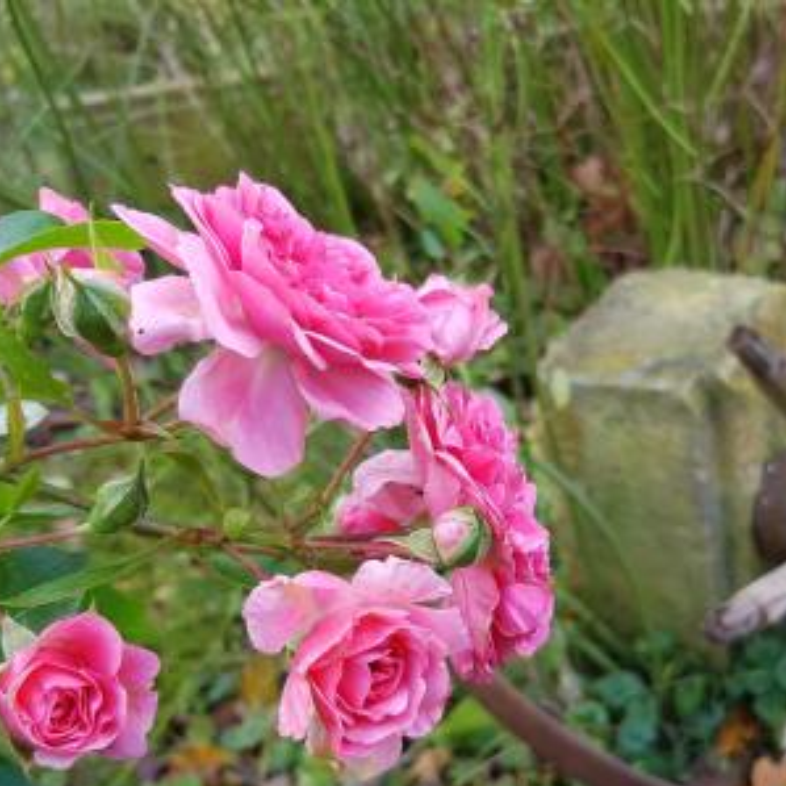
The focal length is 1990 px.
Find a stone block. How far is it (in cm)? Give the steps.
Position in the image: (661, 445)
Edge pixels: (637, 632), (682, 272)
Apparent size = √((682 − 637)² + (632 − 272)²) = 363 px
Actual size ≈ 39.9 cm
Depth = focal length × actual size ÷ apparent size = 1990 × 39.9 ÷ 363 = 218.7 cm
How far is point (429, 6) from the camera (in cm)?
238.5
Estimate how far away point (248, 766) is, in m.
2.421
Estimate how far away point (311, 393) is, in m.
1.245
